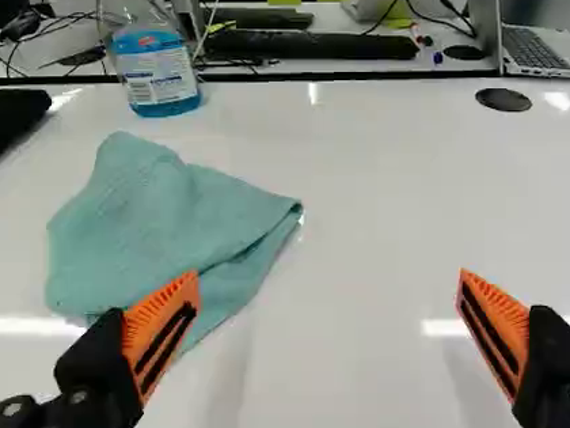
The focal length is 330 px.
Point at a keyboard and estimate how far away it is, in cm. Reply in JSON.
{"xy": [310, 45], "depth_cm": 66.6}
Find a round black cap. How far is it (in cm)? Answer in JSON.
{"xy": [502, 101], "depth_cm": 54.5}
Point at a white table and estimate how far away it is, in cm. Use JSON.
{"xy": [379, 197], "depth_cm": 36.0}
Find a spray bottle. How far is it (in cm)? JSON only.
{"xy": [154, 61], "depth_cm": 46.0}
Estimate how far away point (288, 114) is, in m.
0.51
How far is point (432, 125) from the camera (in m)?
0.49
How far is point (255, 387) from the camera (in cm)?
20.9
